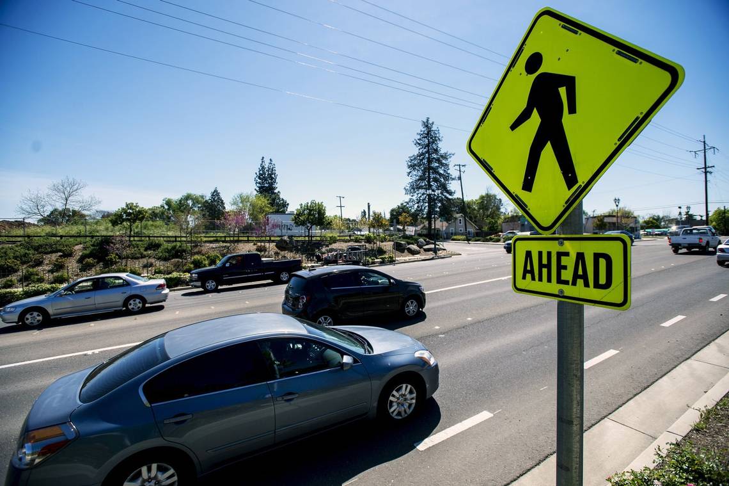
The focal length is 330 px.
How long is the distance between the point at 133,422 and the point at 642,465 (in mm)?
4676

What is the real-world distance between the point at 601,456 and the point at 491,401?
139 centimetres

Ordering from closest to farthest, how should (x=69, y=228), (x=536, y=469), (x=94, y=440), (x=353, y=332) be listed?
1. (x=94, y=440)
2. (x=536, y=469)
3. (x=353, y=332)
4. (x=69, y=228)

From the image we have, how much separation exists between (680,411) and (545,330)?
3403 millimetres

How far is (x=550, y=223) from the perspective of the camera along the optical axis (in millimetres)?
1729

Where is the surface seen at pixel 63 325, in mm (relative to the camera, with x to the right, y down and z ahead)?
(-9429, 2585, 10492)

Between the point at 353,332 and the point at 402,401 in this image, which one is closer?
the point at 402,401

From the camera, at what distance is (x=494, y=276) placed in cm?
1647

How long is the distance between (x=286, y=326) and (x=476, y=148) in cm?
301

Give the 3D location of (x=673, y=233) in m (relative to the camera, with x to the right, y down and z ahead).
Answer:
(49.55, -1.54, 53.66)

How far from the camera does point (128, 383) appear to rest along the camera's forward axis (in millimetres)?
3088

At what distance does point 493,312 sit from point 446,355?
3760 millimetres

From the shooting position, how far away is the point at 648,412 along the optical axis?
4.32 meters

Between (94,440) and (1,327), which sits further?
(1,327)

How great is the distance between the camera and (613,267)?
152 centimetres

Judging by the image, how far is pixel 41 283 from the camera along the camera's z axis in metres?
16.0

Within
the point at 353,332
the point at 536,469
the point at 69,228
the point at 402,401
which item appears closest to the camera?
the point at 536,469

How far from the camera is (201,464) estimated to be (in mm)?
3123

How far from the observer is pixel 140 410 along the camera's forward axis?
2957 millimetres

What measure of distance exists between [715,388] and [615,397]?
4.56ft

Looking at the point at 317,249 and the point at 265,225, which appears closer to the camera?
the point at 317,249

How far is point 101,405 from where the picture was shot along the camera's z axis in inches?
115

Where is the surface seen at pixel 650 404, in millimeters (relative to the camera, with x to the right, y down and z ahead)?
(3831, 2162, 4492)
